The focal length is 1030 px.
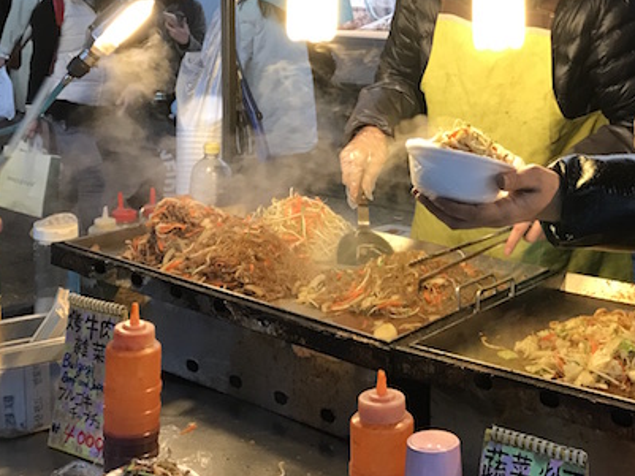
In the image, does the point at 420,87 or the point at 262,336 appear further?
the point at 420,87

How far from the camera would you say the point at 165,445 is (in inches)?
100

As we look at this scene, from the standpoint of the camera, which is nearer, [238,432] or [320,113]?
[238,432]

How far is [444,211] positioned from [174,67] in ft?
20.5

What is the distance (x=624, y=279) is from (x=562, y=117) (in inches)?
24.3

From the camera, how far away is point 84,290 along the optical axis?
3.23m

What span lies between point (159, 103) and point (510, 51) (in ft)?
19.5

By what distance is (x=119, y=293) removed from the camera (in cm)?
308

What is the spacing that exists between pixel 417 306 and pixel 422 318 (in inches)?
3.3

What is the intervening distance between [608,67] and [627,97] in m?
0.12

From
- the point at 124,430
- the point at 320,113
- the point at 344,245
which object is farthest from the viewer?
the point at 320,113

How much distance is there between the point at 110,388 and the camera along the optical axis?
2.21 metres

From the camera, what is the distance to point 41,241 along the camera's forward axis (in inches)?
133

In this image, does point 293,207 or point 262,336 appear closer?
point 262,336

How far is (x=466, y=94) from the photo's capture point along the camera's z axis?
370cm

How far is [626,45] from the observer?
335cm

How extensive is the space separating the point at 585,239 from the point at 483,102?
1642 mm

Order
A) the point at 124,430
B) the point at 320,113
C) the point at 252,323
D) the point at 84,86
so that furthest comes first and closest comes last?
the point at 320,113
the point at 84,86
the point at 252,323
the point at 124,430

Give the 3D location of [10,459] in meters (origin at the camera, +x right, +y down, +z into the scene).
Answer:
(-0.71, 0.51, 2.57)

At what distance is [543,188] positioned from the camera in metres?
2.06

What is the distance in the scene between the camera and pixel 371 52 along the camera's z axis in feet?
29.0

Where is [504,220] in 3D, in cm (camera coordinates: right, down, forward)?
(38, -3, 207)

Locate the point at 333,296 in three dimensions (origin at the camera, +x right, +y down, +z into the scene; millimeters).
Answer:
(44, 150, 2712)
